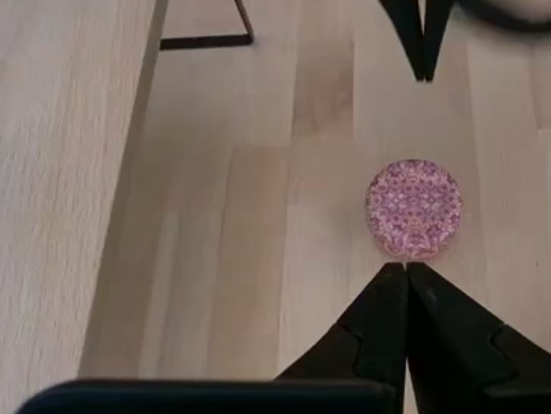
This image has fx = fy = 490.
- sensor-to-spot at (524, 283) distance: 305 millimeters
- more remote of the spot at (64, 126) and the spot at (491, 302): the spot at (491, 302)
- the spot at (299, 298) z distance from camera: 339 millimeters
- sensor-to-spot at (477, 109) distance: 357 millimeters
- line length the spot at (524, 283) to the spot at (299, 298): 153 millimeters
- sensor-to-spot at (248, 8) distance: 441 millimeters
